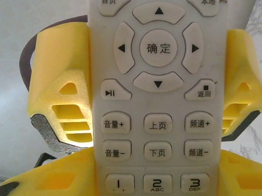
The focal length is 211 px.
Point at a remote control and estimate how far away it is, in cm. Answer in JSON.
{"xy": [158, 78], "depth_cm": 7.2}
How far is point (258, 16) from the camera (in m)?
0.633
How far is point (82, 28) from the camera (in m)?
0.069
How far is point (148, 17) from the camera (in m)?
0.069
